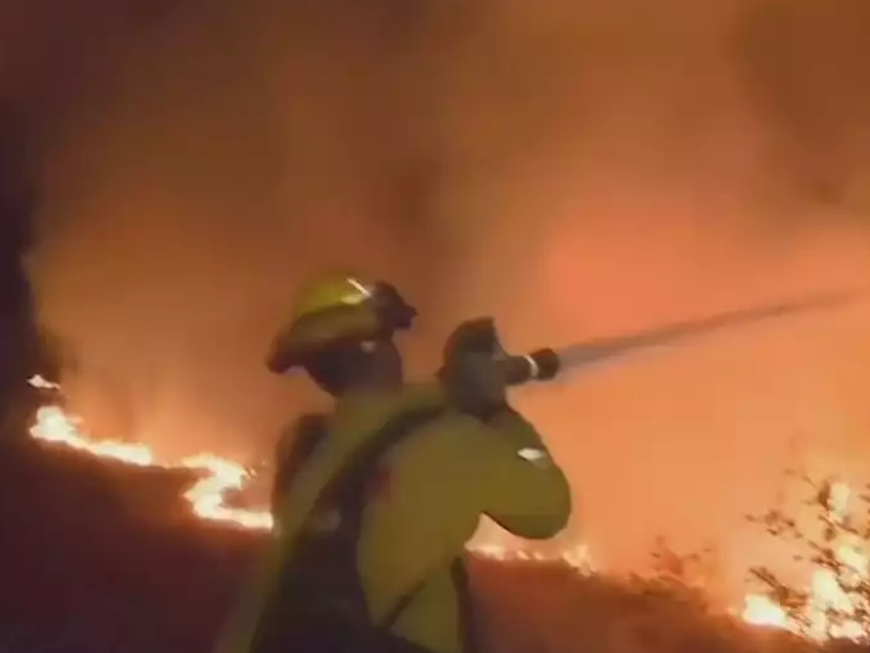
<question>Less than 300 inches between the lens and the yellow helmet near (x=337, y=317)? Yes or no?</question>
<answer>yes</answer>
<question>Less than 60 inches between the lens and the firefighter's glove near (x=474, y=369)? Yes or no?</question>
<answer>no</answer>
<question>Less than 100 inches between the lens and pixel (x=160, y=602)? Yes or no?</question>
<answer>no</answer>
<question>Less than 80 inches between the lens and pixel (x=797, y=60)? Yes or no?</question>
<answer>no</answer>
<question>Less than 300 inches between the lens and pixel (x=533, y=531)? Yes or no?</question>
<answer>yes</answer>
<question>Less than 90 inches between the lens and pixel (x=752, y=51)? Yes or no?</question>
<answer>no</answer>
